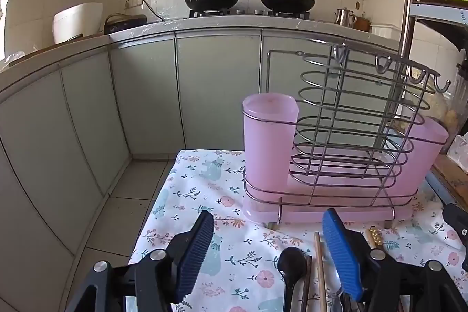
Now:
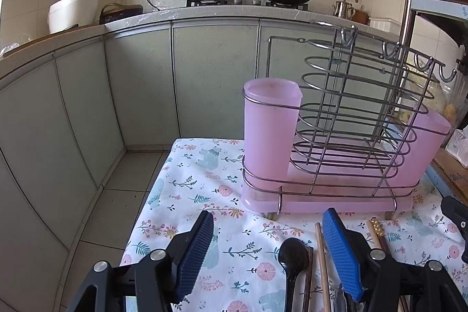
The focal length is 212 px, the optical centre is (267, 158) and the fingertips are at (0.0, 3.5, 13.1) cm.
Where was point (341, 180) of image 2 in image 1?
[339, 191]
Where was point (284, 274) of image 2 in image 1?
[282, 282]
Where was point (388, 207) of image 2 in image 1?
[387, 216]
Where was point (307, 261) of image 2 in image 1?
[305, 269]
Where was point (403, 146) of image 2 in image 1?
[400, 156]
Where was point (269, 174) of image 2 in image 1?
[269, 186]
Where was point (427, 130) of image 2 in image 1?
[423, 140]
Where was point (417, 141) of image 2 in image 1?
[414, 151]
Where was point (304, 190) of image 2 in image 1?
[303, 201]
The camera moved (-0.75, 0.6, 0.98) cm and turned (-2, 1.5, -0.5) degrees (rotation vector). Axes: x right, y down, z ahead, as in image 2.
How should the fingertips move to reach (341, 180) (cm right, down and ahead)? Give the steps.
Match in image 1: (339, 191)
Lens distortion: small
Without the rotation = (339, 191) rotated by (2, -1.5, 0.5) degrees = (332, 184)
Parallax in x = 332 − 341 = -9 px, too small to triangulate
Depth by eye ≈ 29.4 cm
Right of the camera ≈ 10.7 cm
Down from the camera ≈ 3.2 cm
Offset = (right, down, depth) − fingertips = (10.7, 3.2, 29.4) − (0.0, 3.5, 13.1) = (10.7, -0.3, 16.3) cm
Between the fingers? no
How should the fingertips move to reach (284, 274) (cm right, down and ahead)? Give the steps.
Match in image 1: (282, 282)
Lens distortion: too large to triangulate
Depth by eye ≈ 21.2 cm
Right of the camera ≈ 1.8 cm
Down from the camera ≈ 13.0 cm
Offset = (right, down, depth) − fingertips = (1.8, 13.0, 21.2) − (0.0, 3.5, 13.1) = (1.8, 9.5, 8.1) cm
Between the fingers? no
